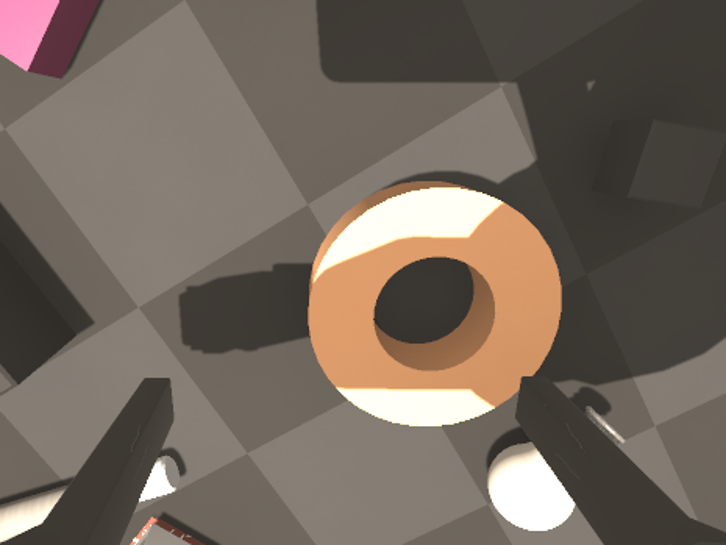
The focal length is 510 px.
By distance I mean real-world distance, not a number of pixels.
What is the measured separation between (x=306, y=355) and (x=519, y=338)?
0.062 metres

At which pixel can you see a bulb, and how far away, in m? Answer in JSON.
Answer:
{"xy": [533, 484], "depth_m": 0.150}

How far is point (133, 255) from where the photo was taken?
0.472ft

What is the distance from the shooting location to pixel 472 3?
136 mm

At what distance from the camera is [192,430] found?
0.525ft

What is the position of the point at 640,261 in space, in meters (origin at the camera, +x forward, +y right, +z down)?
(0.159, 0.080, -0.003)

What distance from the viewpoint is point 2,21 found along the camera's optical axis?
0.364ft

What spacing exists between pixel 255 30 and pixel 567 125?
3.41 inches

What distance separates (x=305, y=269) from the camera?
150 millimetres

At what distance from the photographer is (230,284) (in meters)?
0.149

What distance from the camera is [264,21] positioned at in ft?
0.434

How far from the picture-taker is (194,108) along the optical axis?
0.136 metres

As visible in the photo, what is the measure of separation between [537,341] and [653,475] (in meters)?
0.081

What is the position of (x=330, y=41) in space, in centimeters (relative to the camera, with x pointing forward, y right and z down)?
(13.5, -0.9, -5.9)

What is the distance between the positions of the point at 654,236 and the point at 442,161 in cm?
6.6
